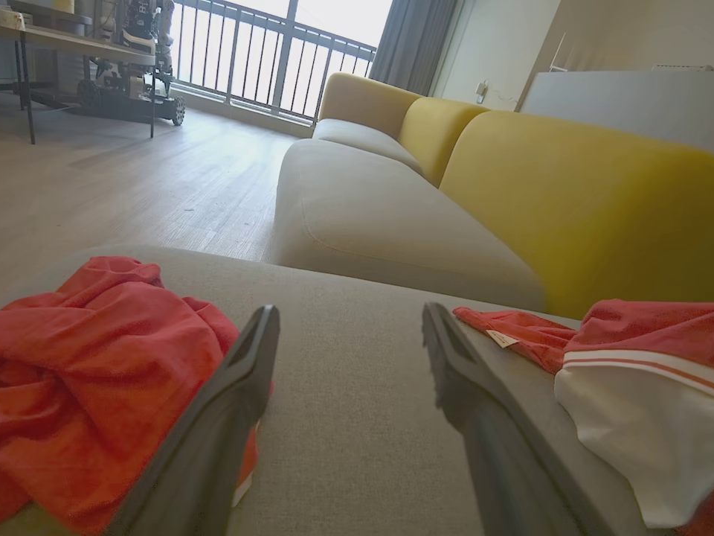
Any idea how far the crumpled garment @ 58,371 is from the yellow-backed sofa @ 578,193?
97.8 centimetres
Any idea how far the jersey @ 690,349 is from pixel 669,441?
6.6 centimetres
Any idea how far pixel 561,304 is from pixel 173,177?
169.1 centimetres
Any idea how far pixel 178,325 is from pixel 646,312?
36.0 centimetres
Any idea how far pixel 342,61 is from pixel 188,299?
391.6 centimetres
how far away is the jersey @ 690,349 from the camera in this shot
24.5 centimetres
